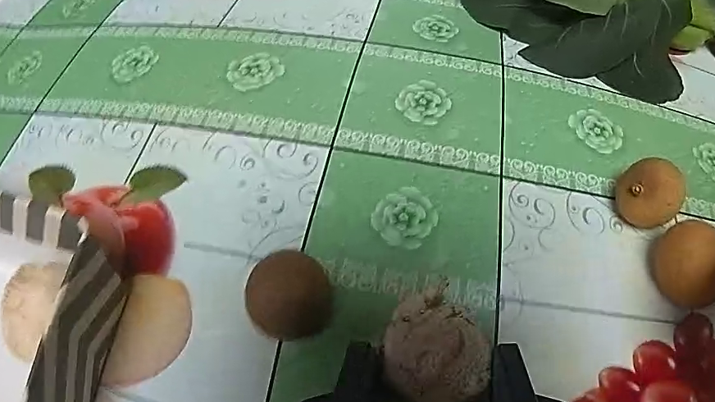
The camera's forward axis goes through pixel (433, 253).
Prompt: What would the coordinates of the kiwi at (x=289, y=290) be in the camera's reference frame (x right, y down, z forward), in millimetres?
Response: (-35, 12, 119)

